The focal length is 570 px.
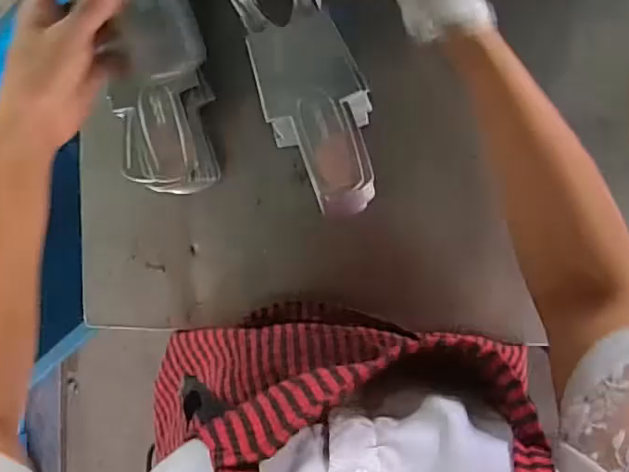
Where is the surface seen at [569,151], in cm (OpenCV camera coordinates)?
(16.0, -5.3, 32.1)

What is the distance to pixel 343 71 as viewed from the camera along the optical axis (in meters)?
0.42

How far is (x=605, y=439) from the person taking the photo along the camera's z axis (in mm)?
237

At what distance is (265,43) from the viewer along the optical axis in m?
0.42

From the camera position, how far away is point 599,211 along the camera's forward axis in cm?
31.5

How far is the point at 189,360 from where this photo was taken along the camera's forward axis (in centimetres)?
46.6

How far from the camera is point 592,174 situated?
0.32 meters

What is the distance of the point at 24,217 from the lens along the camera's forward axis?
0.29 metres

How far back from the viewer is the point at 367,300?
0.49 m

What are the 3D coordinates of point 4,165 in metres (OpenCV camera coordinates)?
(-0.165, -0.042, 0.273)

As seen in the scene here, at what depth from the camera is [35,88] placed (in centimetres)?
27.4

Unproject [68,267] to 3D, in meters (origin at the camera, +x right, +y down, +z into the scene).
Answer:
(-0.229, 0.028, 0.496)
